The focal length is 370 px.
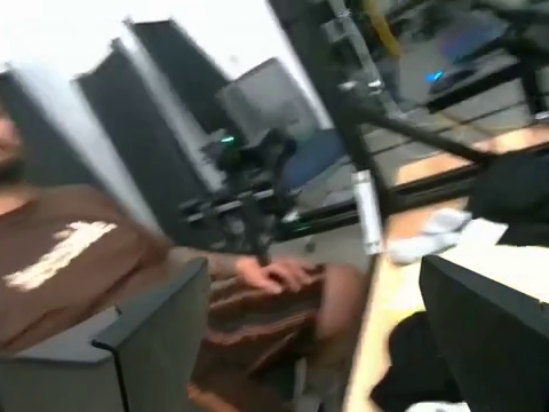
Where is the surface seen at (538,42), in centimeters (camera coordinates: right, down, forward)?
(43.4, -26.9, 58.9)

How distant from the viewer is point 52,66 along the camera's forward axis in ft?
9.118

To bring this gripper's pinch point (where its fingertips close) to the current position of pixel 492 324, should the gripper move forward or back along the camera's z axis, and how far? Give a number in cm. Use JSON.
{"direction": "back", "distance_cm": 3.6}

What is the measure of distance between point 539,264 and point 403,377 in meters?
0.179

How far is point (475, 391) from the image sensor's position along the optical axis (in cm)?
7.9

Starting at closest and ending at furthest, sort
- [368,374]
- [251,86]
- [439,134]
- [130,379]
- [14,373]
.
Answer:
[14,373]
[130,379]
[368,374]
[439,134]
[251,86]

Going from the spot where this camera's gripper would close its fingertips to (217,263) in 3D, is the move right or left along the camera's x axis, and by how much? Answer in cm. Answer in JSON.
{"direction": "left", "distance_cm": 11.8}

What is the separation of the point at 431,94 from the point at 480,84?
114mm

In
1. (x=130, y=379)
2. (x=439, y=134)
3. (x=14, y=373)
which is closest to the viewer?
(x=14, y=373)

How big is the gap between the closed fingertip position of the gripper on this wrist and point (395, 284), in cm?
44.3

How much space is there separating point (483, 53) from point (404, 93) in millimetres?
220

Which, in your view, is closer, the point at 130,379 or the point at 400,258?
the point at 130,379

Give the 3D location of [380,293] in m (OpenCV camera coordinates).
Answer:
(0.149, 0.123, 0.516)

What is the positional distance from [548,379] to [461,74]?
1022 millimetres

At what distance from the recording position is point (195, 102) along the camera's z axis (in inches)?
105.16

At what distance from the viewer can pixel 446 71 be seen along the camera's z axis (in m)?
0.966

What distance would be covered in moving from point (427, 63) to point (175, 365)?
1276 millimetres

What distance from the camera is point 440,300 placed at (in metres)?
0.092

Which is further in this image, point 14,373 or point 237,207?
point 237,207

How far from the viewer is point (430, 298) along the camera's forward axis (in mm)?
97

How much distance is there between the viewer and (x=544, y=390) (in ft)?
0.199

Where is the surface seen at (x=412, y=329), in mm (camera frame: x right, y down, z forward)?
(150, 133, 396)

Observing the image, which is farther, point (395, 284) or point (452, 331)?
point (395, 284)

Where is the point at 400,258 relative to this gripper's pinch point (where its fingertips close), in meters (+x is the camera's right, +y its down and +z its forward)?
(0.175, 0.059, 0.439)

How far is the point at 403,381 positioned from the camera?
1.178 ft

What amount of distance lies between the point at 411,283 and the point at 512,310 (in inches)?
17.98

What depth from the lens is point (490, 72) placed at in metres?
0.871
